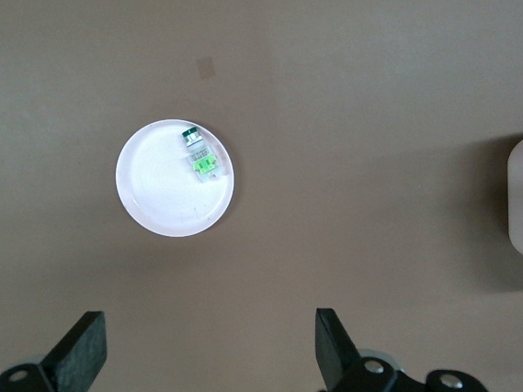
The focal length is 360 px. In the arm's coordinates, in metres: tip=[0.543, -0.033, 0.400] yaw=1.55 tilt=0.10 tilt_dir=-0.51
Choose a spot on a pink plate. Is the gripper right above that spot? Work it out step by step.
Pink plate: at (154, 197)
Spot straight below the gripper: (241, 176)
Gap right in the image ≈ -0.139 m
Gap up in the image ≈ -0.033 m
Image right, in the arm's axes = (cos(yaw), sin(yaw)) = (cos(1.55), sin(1.55)) = (0.021, 1.000)
Image up, in the arm's axes = (-sin(yaw), cos(yaw)) = (-1.000, 0.021)
Move = gap right × image right + gap up × image up = -0.139 × (0.021, 1.000) + (-0.033) × (-1.000, 0.021) = (0.030, -0.140) m
Target = tip + move = (0.543, -0.033) + (0.030, -0.140) = (0.573, -0.173) m
Length of the move = √(0.030² + (-0.140)²) = 0.143 m
Lined up (within 0.02 m)? 0.143 ≥ 0.02, so no
